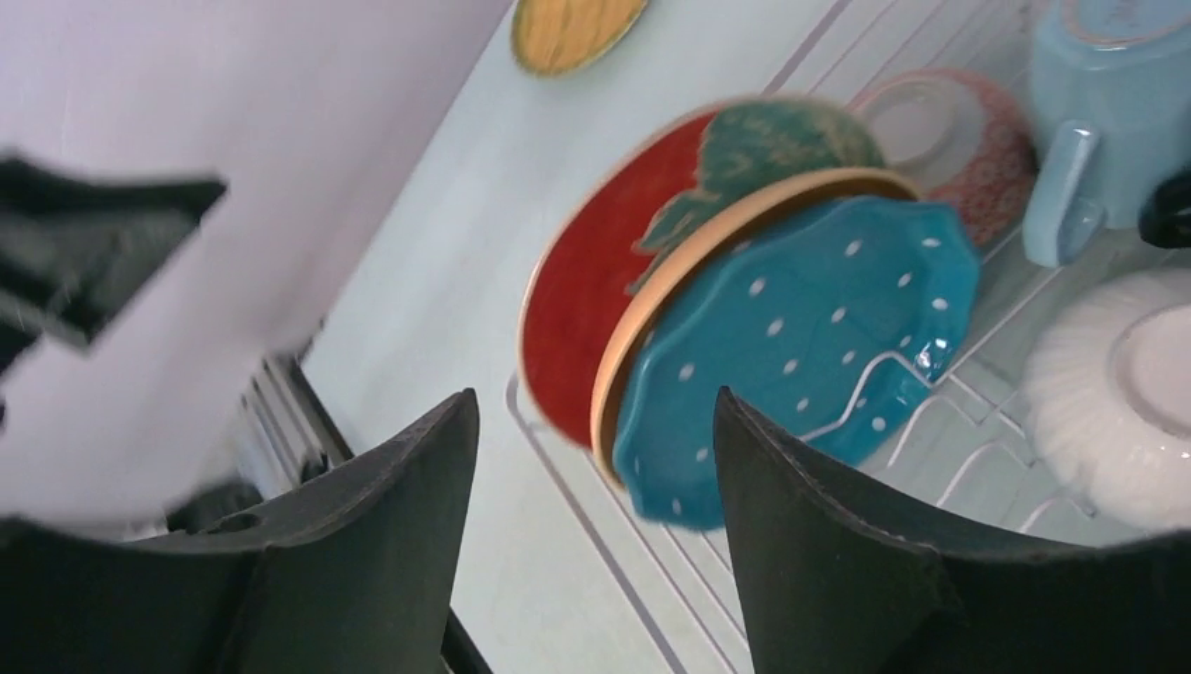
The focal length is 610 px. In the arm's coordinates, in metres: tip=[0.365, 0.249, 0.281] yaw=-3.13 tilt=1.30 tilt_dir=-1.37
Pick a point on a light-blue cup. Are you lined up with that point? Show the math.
Light-blue cup: pixel (1110, 63)
Where the gripper would land if lowered vertically: (851, 493)
Error right in the image ≈ 0.144 m
Error up in the image ≈ 0.139 m
Image right, in the arm's axes = (cos(yaw), sin(yaw)) = (cos(-3.13), sin(-3.13)) = (-1.000, -0.012)
Image up, in the arm's axes = (-sin(yaw), cos(yaw)) = (0.012, -1.000)
Move = error right × image right + error up × image up = 0.144 × (-1.000, -0.012) + 0.139 × (0.012, -1.000) = (-0.142, -0.141) m
Goal = tip + move = (0.365, 0.249) + (-0.142, -0.141) = (0.223, 0.108) m
Distance to move = √((-0.142)² + (-0.141)²) = 0.200 m
Lined up (within 0.02 m)? 0.200 ≥ 0.02, so no
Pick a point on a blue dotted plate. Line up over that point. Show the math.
Blue dotted plate: pixel (846, 288)
Where the gripper would land if lowered vertically: (851, 493)
Error right in the image ≈ 0.036 m
Error up in the image ≈ 0.080 m
Image right, in the arm's axes = (cos(yaw), sin(yaw)) = (cos(-3.13), sin(-3.13)) = (-1.000, -0.012)
Image up, in the arm's axes = (-sin(yaw), cos(yaw)) = (0.012, -1.000)
Move = error right × image right + error up × image up = 0.036 × (-1.000, -0.012) + 0.080 × (0.012, -1.000) = (-0.035, -0.080) m
Goal = tip + move = (0.365, 0.249) + (-0.035, -0.080) = (0.330, 0.169) m
Distance to move = √((-0.035)² + (-0.080)²) = 0.087 m
Lined up to begin with (within 0.02 m)? 0.087 ≥ 0.02, so no
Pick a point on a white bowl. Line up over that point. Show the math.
White bowl: pixel (1106, 386)
Where the gripper would land if lowered vertically: (851, 493)
Error right in the image ≈ 0.120 m
Error up in the image ≈ 0.027 m
Image right, in the arm's axes = (cos(yaw), sin(yaw)) = (cos(-3.13), sin(-3.13)) = (-1.000, -0.012)
Image up, in the arm's axes = (-sin(yaw), cos(yaw)) = (0.012, -1.000)
Move = error right × image right + error up × image up = 0.120 × (-1.000, -0.012) + 0.027 × (0.012, -1.000) = (-0.120, -0.028) m
Goal = tip + move = (0.365, 0.249) + (-0.120, -0.028) = (0.245, 0.221) m
Distance to move = √((-0.120)² + (-0.028)²) = 0.123 m
Lined up to begin with (within 0.02 m)? 0.123 ≥ 0.02, so no
